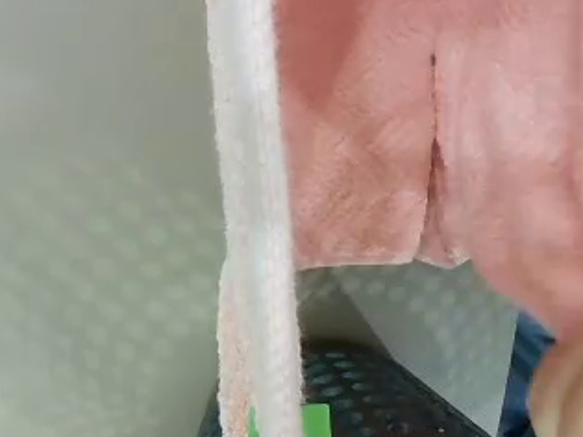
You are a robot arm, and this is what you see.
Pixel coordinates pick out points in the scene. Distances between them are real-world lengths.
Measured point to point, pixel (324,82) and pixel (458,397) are 12 inches apart.
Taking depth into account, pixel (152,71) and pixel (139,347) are 8 inches apart.
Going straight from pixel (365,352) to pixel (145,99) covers 10 inches.
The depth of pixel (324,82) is 18 inches.
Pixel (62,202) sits 18 inches from the camera.
